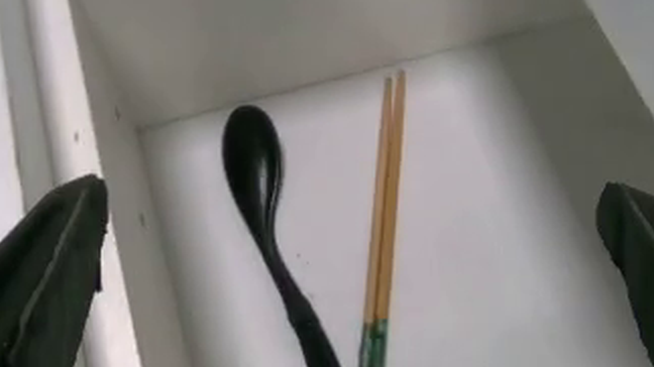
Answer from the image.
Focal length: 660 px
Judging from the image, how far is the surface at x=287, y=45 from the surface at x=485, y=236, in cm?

roughly 16.7 cm

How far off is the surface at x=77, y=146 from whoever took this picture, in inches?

roughly 10.1 in

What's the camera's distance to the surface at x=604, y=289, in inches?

roughly 15.5 in

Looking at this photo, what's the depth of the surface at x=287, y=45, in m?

roughly 0.390 m

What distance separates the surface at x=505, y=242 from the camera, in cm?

roughly 40.9 cm

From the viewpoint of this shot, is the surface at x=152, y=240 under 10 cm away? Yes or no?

no

